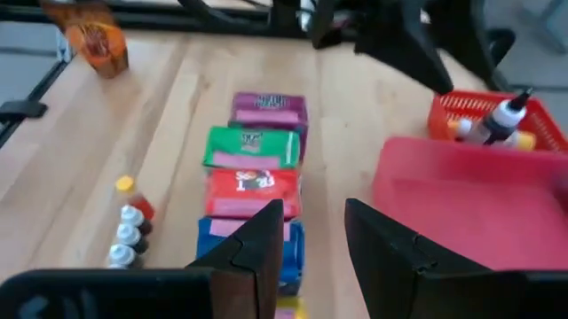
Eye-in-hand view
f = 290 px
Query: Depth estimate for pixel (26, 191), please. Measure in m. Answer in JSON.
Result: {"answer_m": 0.330}
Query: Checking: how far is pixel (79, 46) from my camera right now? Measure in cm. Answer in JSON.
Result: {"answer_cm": 41.9}
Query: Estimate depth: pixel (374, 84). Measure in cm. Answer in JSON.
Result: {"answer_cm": 48.9}
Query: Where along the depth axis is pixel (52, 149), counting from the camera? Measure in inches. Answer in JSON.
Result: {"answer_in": 14.5}
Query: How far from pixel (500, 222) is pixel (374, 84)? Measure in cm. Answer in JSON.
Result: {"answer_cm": 27.3}
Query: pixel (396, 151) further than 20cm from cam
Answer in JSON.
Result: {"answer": true}
